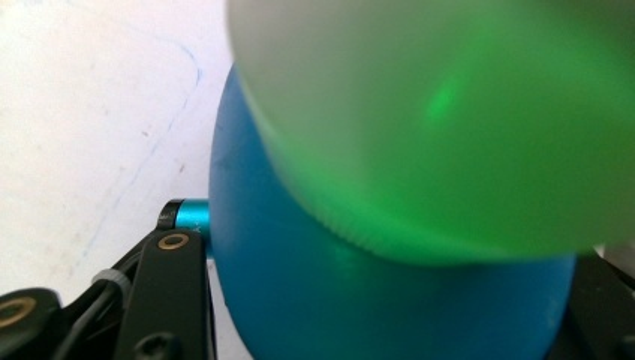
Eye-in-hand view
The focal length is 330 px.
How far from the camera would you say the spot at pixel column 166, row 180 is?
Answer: Looks like 21.8 cm.
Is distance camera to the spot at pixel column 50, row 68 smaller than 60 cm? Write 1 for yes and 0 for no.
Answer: 1
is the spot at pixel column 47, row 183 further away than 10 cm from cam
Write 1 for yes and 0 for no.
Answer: 1
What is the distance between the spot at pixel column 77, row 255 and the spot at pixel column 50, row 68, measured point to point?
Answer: Roughly 14.8 cm.
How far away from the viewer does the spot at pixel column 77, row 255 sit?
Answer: It's roughly 20.0 cm from the lens.
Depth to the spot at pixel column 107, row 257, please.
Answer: The camera is 20.0 cm from the spot at pixel column 107, row 257.
